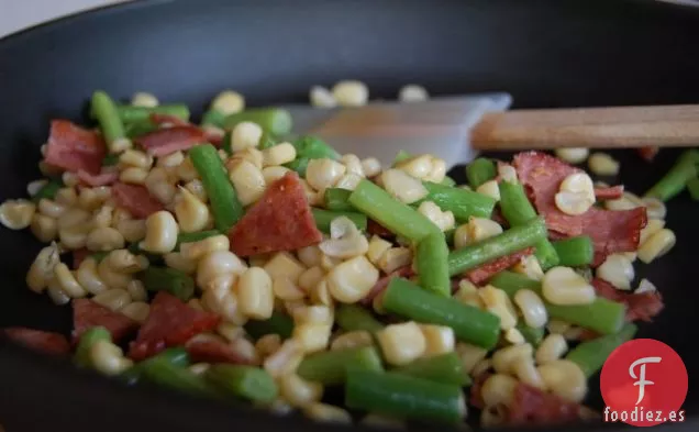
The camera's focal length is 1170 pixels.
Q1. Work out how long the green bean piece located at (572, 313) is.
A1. About 1.5 inches

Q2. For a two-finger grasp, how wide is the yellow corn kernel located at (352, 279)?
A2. About 0.4 inches

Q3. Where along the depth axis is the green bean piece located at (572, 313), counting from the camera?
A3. About 12.6 inches

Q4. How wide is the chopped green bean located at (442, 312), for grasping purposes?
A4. About 0.3 inches

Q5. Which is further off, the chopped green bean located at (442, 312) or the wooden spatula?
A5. The wooden spatula

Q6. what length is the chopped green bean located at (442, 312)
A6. About 1.3 inches

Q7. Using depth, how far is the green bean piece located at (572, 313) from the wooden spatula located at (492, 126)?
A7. About 3.5 inches

